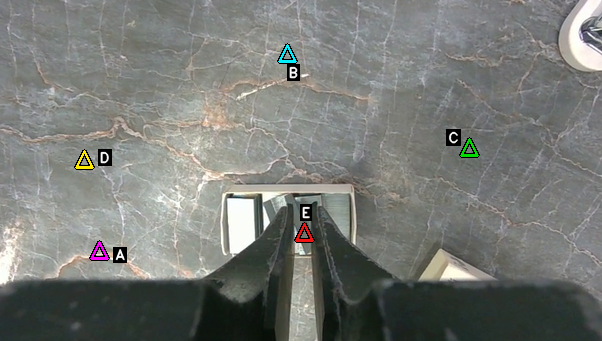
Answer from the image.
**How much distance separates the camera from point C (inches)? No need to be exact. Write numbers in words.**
six inches

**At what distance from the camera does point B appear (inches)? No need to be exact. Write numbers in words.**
six inches

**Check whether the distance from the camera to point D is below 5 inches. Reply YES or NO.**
NO

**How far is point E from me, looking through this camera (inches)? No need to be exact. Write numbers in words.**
seven inches

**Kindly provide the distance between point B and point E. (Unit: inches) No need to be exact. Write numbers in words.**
three inches

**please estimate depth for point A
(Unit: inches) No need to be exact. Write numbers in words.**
seven inches

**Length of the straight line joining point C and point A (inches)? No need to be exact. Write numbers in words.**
seven inches

